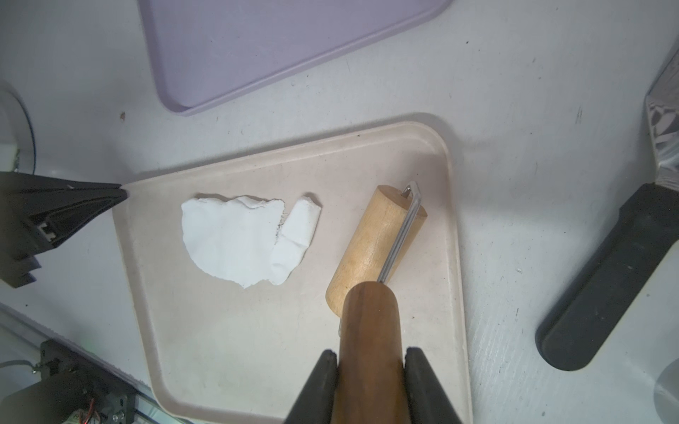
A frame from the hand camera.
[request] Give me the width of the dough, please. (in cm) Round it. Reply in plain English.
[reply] Approximately 9 cm.
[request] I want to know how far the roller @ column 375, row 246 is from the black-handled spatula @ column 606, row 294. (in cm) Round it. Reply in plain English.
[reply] Straight line: 16 cm.
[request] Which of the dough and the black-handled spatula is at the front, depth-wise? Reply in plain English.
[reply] I'd say the black-handled spatula.
